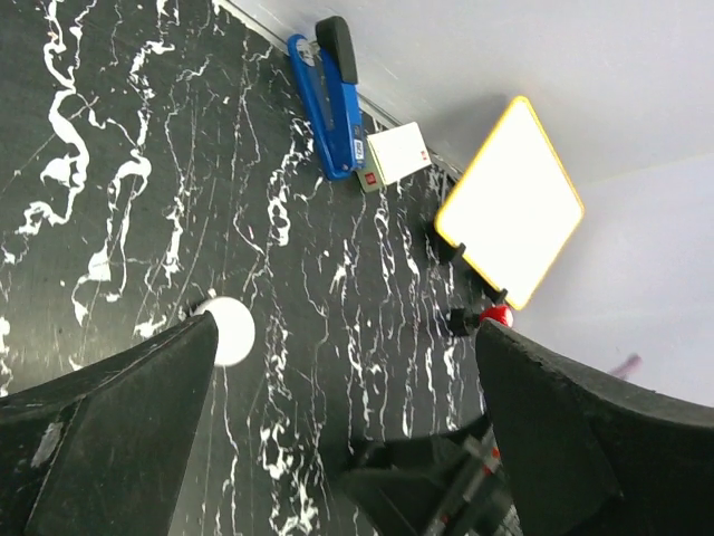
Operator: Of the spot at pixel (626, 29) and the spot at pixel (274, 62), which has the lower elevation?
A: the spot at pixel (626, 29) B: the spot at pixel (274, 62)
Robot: B
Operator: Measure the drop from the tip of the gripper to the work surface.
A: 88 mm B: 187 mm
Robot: B
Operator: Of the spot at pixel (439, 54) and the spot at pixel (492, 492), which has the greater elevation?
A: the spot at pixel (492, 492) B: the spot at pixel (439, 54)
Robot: A
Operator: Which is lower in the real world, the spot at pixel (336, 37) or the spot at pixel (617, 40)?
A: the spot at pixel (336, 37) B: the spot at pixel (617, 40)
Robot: A
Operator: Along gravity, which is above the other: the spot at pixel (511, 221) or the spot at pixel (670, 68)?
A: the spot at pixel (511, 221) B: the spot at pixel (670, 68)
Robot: B
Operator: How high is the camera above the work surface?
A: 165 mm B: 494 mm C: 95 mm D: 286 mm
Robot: D
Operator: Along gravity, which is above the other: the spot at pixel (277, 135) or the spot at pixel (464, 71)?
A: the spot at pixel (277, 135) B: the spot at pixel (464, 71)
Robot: B
